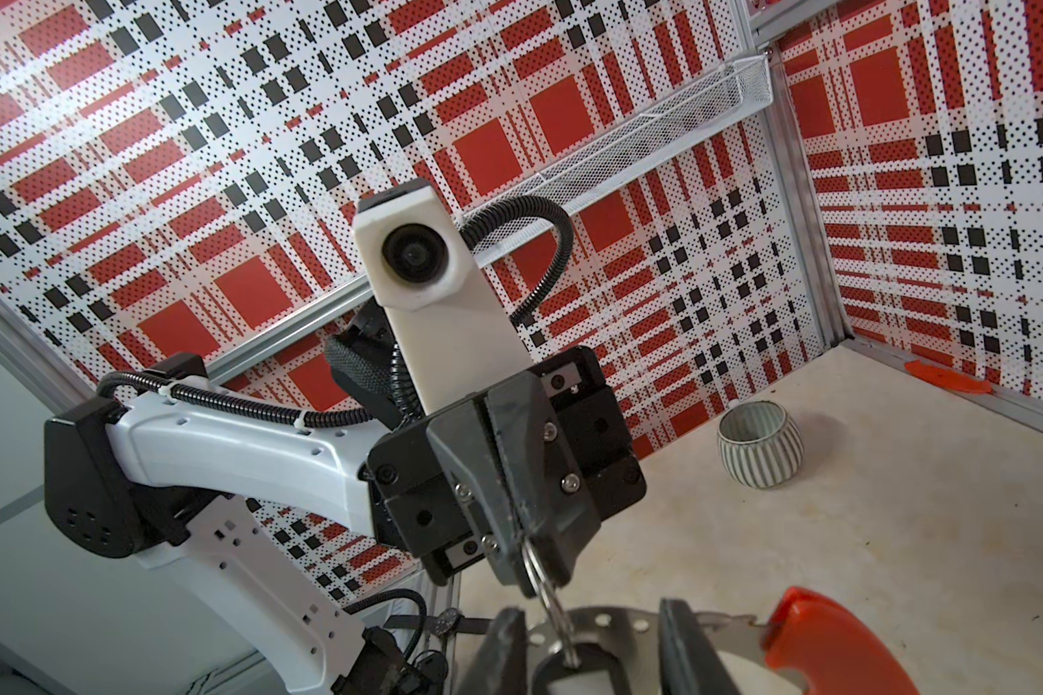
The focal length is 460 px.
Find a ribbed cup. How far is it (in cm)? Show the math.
Location: (759, 461)
Edges: (740, 405), (778, 483)
Size in pixels = sqrt((778 - 740)^2 + (483 - 405)^2) = 87 px
Physical size: about 10.6 cm
Depth = focal length * physical size / size in pixels = 460 * 10.6 / 87 = 56.0 cm
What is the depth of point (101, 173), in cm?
55.9
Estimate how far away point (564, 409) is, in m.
0.20
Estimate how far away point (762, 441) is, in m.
0.55
